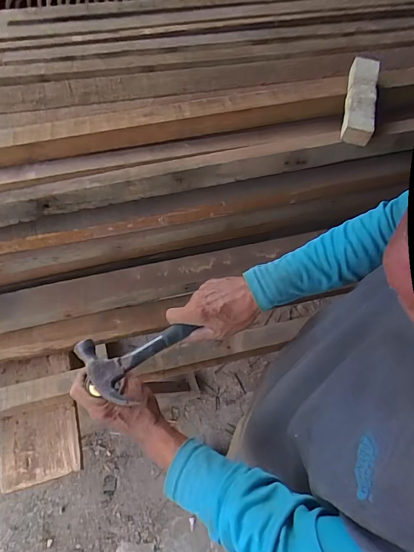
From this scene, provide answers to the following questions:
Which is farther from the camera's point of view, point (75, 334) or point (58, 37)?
point (58, 37)

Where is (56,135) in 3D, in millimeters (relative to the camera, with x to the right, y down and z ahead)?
(-265, -248, 648)

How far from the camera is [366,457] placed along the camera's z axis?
0.27 m

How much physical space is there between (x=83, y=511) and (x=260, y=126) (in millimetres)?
1271

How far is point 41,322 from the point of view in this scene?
2.188 feet

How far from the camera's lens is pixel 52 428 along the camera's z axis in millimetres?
641

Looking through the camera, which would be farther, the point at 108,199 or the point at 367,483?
the point at 108,199

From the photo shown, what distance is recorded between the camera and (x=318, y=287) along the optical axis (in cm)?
50.5

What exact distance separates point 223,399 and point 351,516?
115.7 cm

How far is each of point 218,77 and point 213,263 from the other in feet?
1.38

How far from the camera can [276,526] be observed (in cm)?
38.9

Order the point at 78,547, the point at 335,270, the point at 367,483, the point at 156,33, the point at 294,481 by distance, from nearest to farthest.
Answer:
the point at 367,483 → the point at 294,481 → the point at 335,270 → the point at 156,33 → the point at 78,547

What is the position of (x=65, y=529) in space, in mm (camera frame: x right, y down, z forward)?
(-450, 810, 1172)

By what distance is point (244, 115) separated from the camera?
0.72 meters

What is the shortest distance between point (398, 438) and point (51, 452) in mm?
571

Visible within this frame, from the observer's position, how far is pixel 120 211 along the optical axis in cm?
64.2

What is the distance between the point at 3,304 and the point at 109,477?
0.86 meters

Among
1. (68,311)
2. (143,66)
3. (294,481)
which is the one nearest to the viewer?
(294,481)

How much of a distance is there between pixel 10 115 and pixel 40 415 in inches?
22.18

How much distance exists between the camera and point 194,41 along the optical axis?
0.90m

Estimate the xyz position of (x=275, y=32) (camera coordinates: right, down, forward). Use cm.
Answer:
(18.0, -63.7, 96.1)

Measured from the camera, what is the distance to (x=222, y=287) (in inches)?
20.65

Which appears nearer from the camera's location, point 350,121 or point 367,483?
point 367,483
